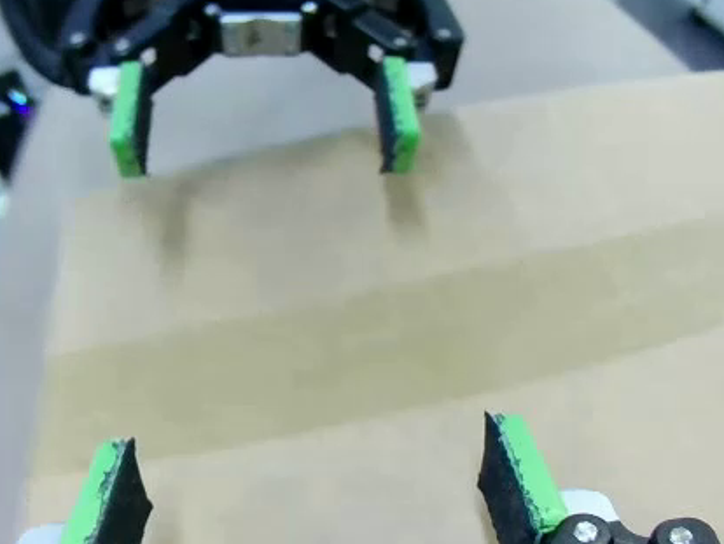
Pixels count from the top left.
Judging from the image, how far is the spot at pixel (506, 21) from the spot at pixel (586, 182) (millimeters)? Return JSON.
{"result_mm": 392}
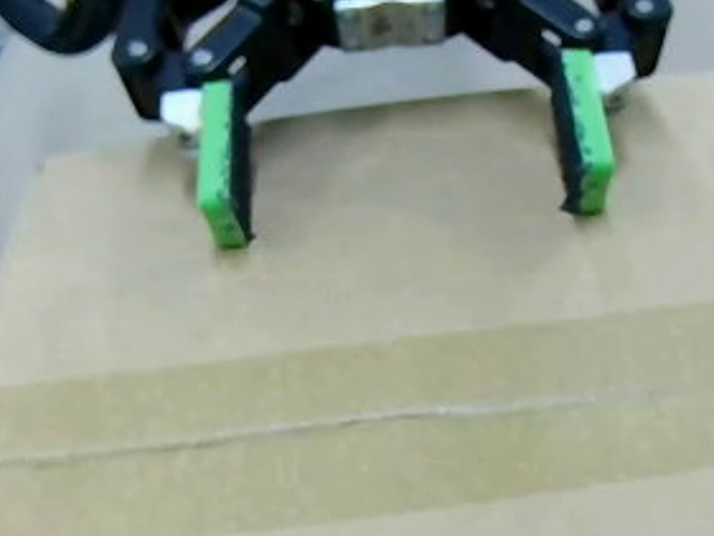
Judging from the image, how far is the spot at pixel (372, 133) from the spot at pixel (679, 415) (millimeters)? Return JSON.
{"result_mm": 129}
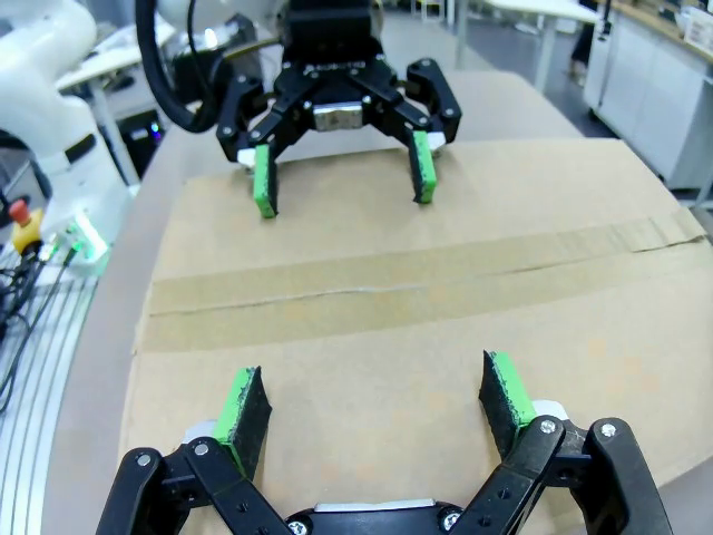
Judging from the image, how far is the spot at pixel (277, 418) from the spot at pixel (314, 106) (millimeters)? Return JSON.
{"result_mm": 187}
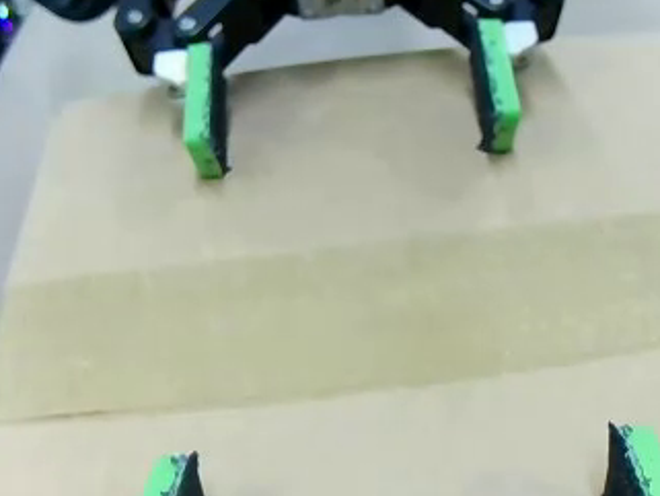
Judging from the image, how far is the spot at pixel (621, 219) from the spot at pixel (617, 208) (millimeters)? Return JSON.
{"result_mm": 4}
